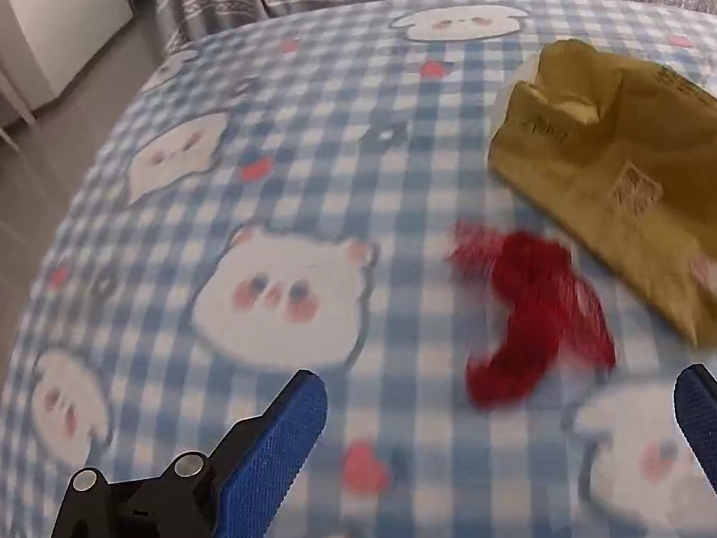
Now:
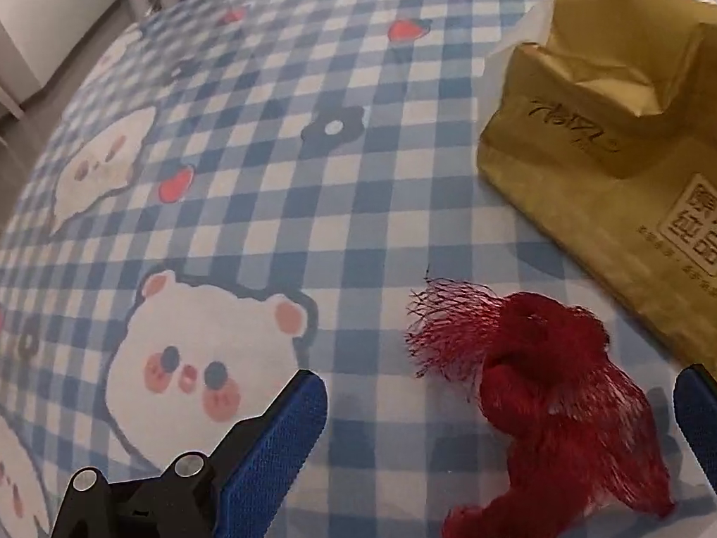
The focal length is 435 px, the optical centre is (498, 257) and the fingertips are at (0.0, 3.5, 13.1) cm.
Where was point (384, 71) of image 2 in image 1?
[420, 98]
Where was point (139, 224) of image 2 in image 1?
[225, 196]
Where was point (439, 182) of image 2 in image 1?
[462, 172]
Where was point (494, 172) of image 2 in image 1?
[499, 165]
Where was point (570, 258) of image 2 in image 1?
[549, 218]
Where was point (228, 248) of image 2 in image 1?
[308, 211]
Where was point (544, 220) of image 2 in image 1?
[532, 194]
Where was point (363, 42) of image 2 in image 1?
[402, 76]
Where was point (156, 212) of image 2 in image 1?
[239, 187]
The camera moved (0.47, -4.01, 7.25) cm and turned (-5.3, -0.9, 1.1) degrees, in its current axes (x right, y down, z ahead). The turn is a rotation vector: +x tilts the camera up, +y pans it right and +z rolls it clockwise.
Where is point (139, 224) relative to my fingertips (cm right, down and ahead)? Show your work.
In image 1: (225, 196)
Lens distortion: too large to triangulate
Depth by eye ≈ 15.3 cm
Right of the camera ≈ -17.0 cm
Down from the camera ≈ -1.5 cm
From the fingertips = (right, down, depth) − fingertips = (-17.0, -1.5, 15.3) − (0.0, 3.5, 13.1) = (-17.0, -5.0, 2.2) cm
If I closed now, would that point be between the fingertips? no
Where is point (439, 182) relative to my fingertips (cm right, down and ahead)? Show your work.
In image 1: (462, 172)
Lens distortion: small
With the camera's turn undone = (462, 172) rotated by (5.3, 0.9, -1.1) degrees = (466, 130)
Parallax in y = 130 − 182 = -52 px
Pixels from centre = 130 − 257 = -127 px
Depth = (focal length × move down − pixels from centre × move ahead) / parallax = (435 × (-4.01) − (-127) × 7.25) / (-52) = (-1744.35 − (-920.75)) / (-52) = -823.6 / (-52) = 15.8 cm
Right of the camera = (x − centre x) × depth / focal length = (439 − 498) × 15.8 / 435 = -2.1 cm
Down from the camera = (y − centre y) × depth / focal length = (182 − 257) × 15.8 / 435 = -2.7 cm
From the fingertips = (right, down, depth) − fingertips = (-2.1, -2.7, 15.8) − (0.0, 3.5, 13.1) = (-2.1, -6.2, 2.7) cm
If I closed now, would that point be between the fingertips? no
